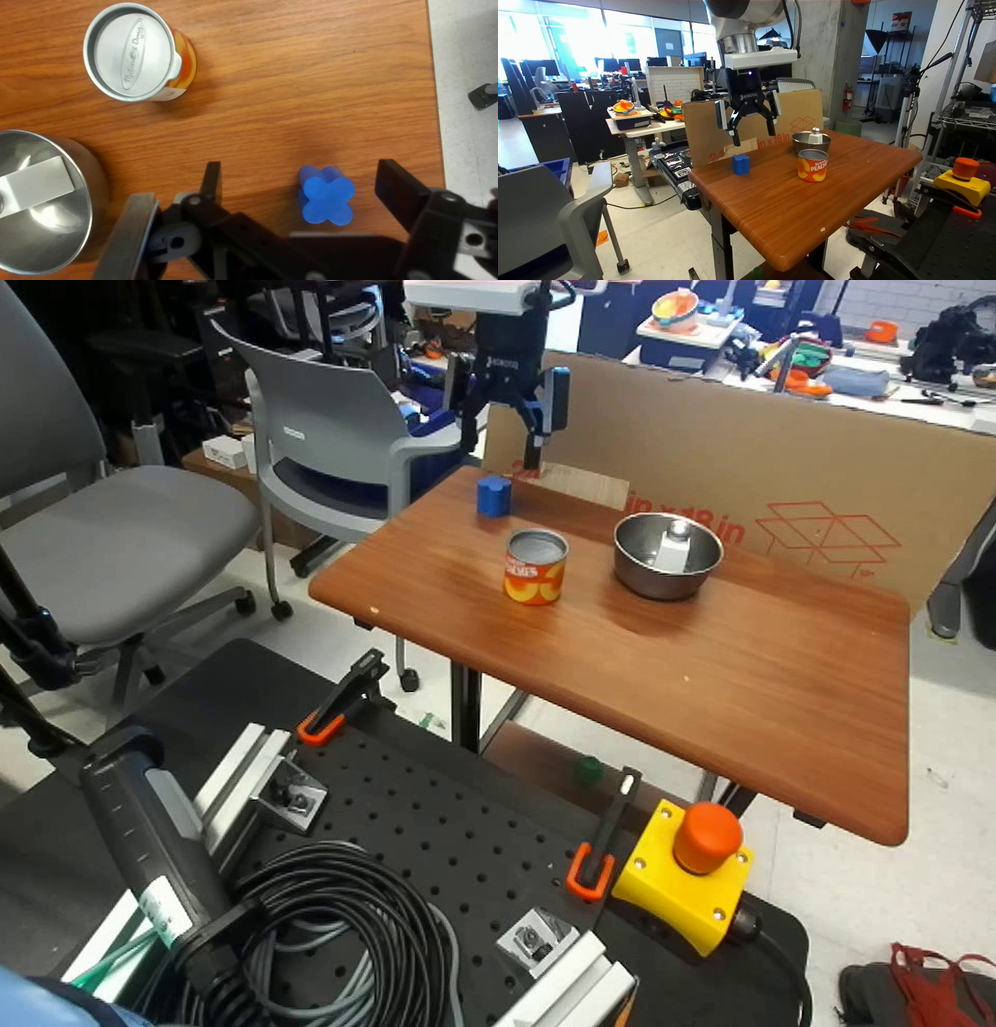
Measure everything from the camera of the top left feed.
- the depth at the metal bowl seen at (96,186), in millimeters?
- 229 mm
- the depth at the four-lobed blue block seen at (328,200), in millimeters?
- 212 mm
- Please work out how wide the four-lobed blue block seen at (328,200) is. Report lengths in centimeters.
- 4.0 cm
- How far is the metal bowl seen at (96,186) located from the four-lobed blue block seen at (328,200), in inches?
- 7.2 in
